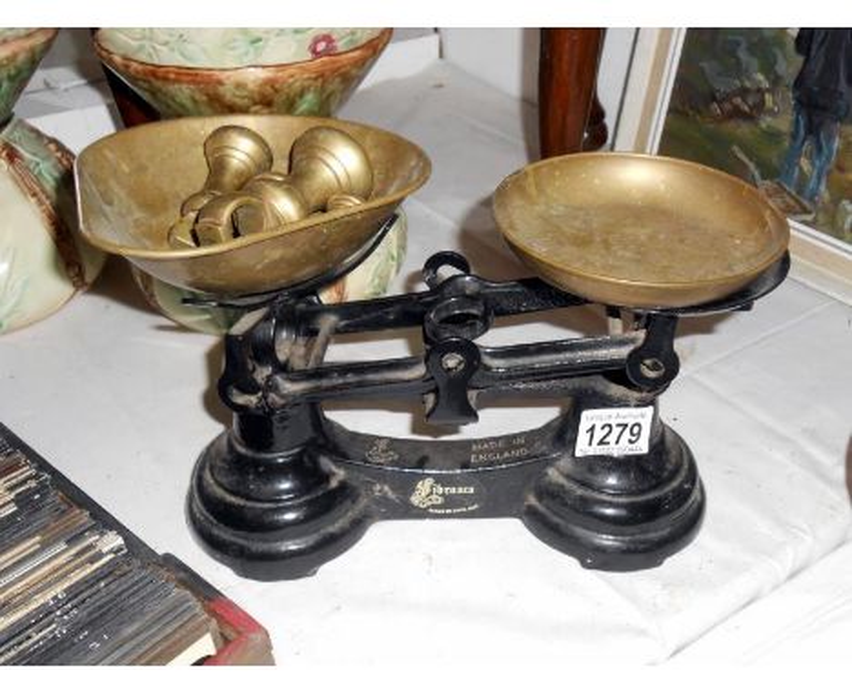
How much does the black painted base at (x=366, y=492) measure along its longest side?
roughly 25.6 cm

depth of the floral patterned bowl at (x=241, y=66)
roughly 85.9 cm

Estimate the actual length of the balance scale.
roughly 33.6 cm

